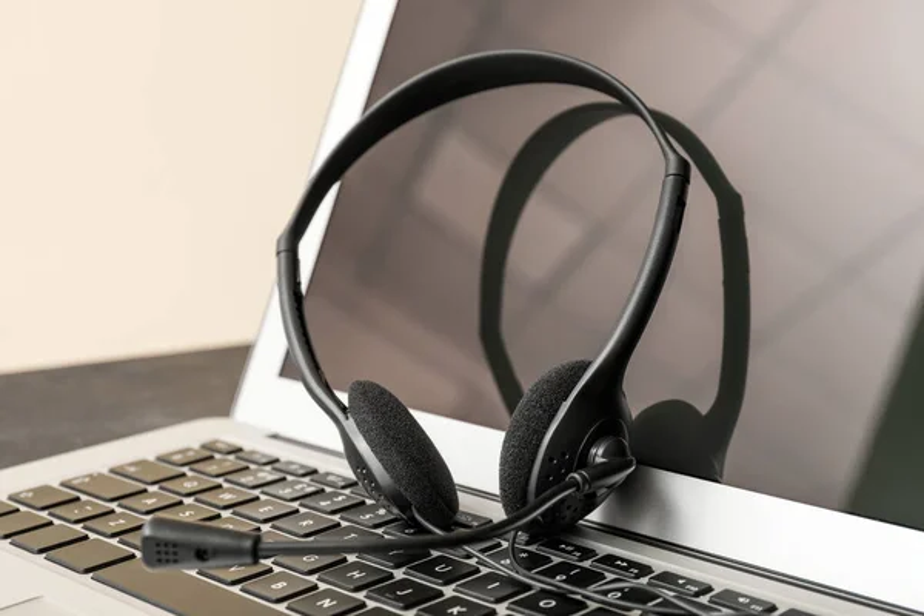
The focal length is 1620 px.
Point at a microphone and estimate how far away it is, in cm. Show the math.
Position in the image: (253, 545)
Endpoints: (142, 559), (632, 467)
Size in the image = sqrt((632 - 142)^2 + (559 - 467)^2) = 499 px
Real size ≈ 14.7 cm
Depth = focal length * real size / size in the image = 1620 * 14.7 / 499 = 47.7 cm
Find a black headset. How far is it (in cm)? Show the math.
Position in the image: (559, 398)
Endpoints: (448, 527), (508, 51)
Size in the image = sqrt((508 - 448)^2 + (527 - 51)^2) = 480 px
Real size ≈ 16.1 cm
Depth = focal length * real size / size in the image = 1620 * 16.1 / 480 = 54.3 cm
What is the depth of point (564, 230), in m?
0.623
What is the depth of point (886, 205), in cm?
54.8
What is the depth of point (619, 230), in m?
0.608
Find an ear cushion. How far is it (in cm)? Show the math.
Position in the image: (533, 430)
Endpoints: (501, 502), (562, 364)
Size in the image = sqrt((562 - 501)^2 + (502 - 364)^2) = 151 px
Real size ≈ 5.0 cm
Depth = focal length * real size / size in the image = 1620 * 5.0 / 151 = 53.6 cm
